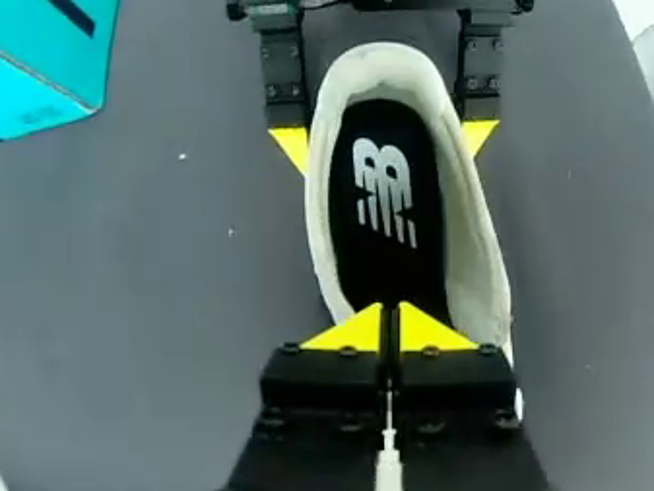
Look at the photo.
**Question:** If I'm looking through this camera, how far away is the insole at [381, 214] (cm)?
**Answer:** 21.2 centimeters

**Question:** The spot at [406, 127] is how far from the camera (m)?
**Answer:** 0.204 meters

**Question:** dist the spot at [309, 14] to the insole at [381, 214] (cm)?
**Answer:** 15.4 centimeters

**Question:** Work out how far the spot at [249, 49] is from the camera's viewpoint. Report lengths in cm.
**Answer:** 25.6 centimeters

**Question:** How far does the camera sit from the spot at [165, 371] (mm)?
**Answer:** 264 millimeters

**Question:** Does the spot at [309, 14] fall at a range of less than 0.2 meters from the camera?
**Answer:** nope

